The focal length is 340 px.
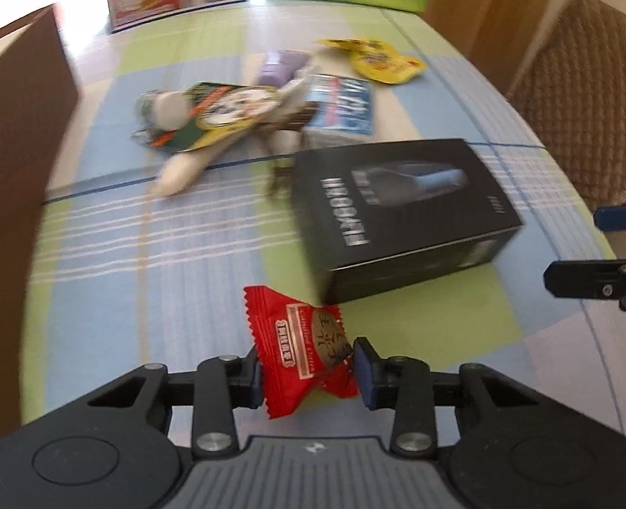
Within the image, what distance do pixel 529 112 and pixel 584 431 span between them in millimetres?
864

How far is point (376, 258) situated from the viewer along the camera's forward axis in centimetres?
15.6

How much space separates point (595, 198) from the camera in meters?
0.534

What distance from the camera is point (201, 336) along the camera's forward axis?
0.172 metres

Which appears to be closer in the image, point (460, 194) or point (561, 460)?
point (561, 460)

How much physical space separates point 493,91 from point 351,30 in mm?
198

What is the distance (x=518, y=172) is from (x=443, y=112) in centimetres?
9.3

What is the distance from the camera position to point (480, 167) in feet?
0.647

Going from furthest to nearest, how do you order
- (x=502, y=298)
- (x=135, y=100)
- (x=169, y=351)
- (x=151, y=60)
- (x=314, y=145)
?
(x=151, y=60)
(x=135, y=100)
(x=314, y=145)
(x=502, y=298)
(x=169, y=351)

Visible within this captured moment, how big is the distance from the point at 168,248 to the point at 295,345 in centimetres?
12.0

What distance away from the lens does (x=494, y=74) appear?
73.3cm

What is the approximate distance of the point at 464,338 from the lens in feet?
0.597

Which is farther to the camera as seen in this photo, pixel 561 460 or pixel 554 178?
pixel 554 178

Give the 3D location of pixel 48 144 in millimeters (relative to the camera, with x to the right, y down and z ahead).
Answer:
(-221, -93, 212)

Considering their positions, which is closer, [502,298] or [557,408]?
[557,408]

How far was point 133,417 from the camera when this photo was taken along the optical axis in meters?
0.063

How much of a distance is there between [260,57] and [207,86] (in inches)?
3.36

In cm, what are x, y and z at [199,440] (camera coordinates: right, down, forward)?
(-2.3, 3.8, 5.9)

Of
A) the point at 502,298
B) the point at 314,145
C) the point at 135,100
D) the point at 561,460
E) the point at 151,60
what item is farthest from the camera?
the point at 151,60

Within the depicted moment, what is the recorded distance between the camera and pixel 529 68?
613 mm

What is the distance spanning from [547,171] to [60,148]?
0.464 m

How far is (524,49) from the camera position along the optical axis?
665 millimetres

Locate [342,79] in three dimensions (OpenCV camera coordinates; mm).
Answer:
(24, -143, 254)
